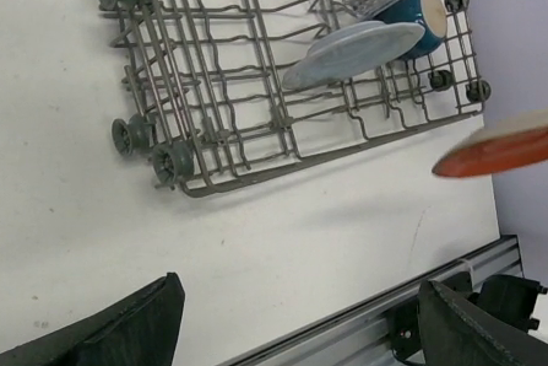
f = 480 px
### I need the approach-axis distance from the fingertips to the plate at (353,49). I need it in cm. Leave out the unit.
32.3

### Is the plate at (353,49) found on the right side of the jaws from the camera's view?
Yes.

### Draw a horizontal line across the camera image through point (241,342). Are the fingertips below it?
No.

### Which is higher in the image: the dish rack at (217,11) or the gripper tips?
The dish rack at (217,11).

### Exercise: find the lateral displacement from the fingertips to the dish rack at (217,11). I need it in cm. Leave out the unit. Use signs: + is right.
-9.5

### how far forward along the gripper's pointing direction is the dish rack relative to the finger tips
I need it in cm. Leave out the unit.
36.7

